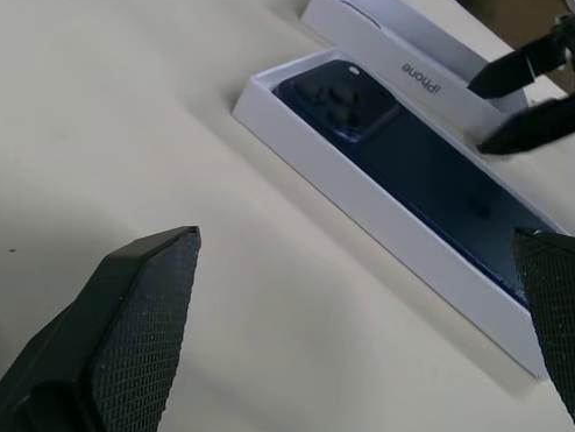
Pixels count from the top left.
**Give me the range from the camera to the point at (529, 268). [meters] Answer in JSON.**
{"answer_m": 0.091}

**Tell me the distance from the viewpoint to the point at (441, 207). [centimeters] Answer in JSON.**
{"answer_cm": 19.1}

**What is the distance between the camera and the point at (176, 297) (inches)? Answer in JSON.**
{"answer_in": 3.5}

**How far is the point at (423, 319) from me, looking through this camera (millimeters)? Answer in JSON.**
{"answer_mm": 171}

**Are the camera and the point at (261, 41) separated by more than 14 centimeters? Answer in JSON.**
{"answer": true}

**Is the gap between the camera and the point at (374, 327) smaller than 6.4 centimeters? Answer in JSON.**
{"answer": false}

